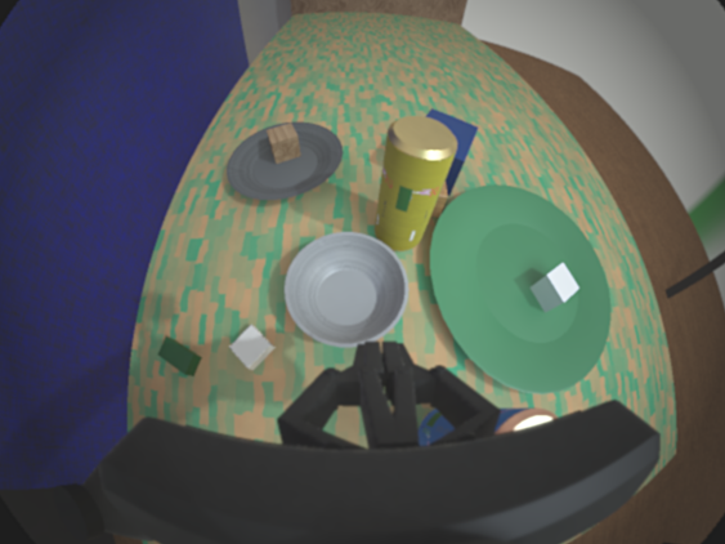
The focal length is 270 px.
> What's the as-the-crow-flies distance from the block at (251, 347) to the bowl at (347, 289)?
Roughly 0.105m.
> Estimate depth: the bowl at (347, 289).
0.260m.
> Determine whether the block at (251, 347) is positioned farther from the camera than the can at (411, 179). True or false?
true
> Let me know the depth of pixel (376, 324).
Depth: 0.237m.
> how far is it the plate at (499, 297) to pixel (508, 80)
My estimate is 0.661m.
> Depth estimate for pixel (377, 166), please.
About 0.339m.
